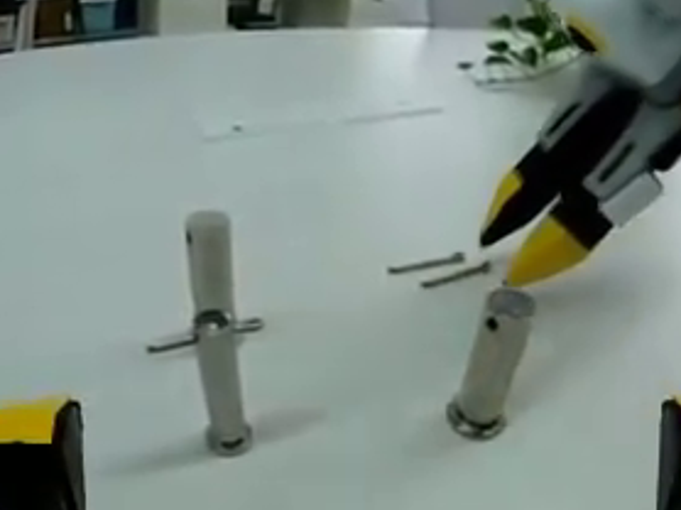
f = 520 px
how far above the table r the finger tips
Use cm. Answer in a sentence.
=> To bring its tips level with the table, the hand must descend 7.3 centimeters.
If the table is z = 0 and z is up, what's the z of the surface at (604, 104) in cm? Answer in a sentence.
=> Relative to the table, the height of the surface at (604, 104) is 11.5 centimeters.
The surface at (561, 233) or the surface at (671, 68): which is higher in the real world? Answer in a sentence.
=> The one that's higher is the surface at (671, 68).
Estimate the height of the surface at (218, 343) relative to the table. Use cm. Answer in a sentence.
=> Measured up from the table, the surface at (218, 343) is at 5.8 centimeters.
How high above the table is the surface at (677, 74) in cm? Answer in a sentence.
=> Measured up from the table, the surface at (677, 74) is at 14.7 centimeters.
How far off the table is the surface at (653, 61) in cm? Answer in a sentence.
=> Measured up from the table, the surface at (653, 61) is at 15.0 centimeters.
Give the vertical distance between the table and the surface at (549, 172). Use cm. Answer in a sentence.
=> Measured up from the table, the surface at (549, 172) is at 7.1 centimeters.
